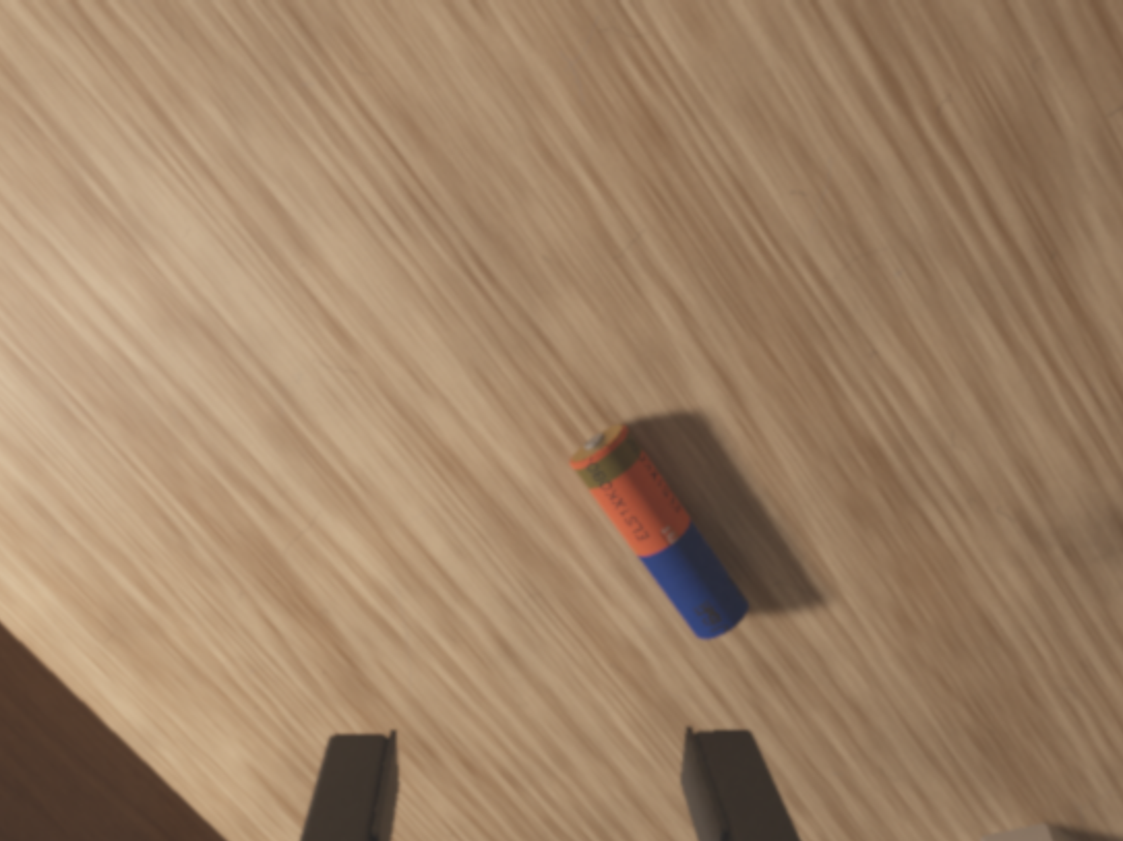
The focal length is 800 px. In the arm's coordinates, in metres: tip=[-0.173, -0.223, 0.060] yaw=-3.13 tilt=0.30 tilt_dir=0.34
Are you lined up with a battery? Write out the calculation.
Battery: pixel (660, 532)
Spot straight below the gripper: (605, 551)
Offset right in the image ≈ 0.017 m
Offset up in the image ≈ 0.020 m
Image right, in the arm's axes = (cos(yaw), sin(yaw)) = (cos(-3.13), sin(-3.13)) = (-1.000, -0.012)
Image up, in the arm's axes = (-sin(yaw), cos(yaw)) = (0.012, -1.000)
Move = offset right × image right + offset up × image up = 0.017 × (-1.000, -0.012) + 0.020 × (0.012, -1.000) = (-0.017, -0.020) m
Target = tip + move = (-0.173, -0.223) + (-0.017, -0.020) = (-0.190, -0.243) m
Distance to move = √((-0.017)² + (-0.020)²) = 0.026 m
Lined up (within 0.02 m)? 0.026 ≥ 0.02, so no
